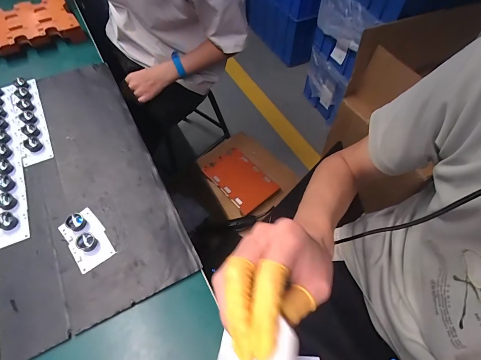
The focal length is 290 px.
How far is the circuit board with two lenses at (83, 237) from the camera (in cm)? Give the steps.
Endpoints: (73, 213), (99, 264)
True span ≈ 7.5 cm
Apparent span = √((99 - 73)² + (264 - 213)²) = 57 px
Depth = focal length · true span / apparent span = 290 · 7.5 / 57 = 38.2 cm
